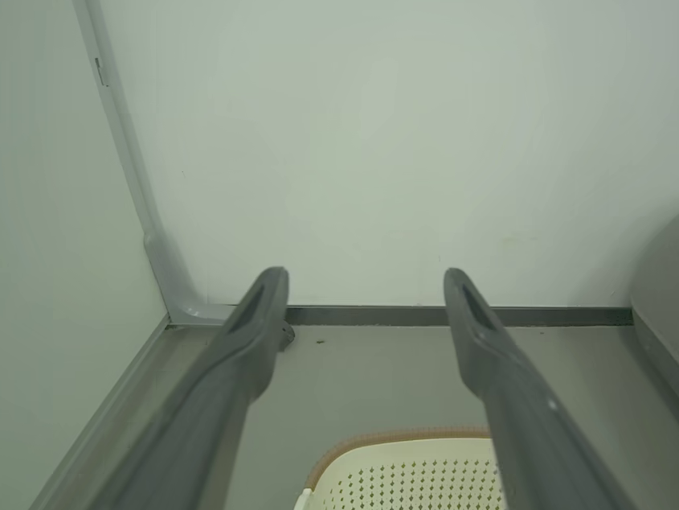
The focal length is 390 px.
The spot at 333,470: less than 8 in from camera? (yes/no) no
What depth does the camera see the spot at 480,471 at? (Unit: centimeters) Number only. 47
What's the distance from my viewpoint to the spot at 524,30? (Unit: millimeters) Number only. 530
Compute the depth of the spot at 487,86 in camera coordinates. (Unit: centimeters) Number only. 57
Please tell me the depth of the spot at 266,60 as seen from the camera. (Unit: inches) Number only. 23
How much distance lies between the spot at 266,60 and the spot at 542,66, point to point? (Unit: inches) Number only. 16
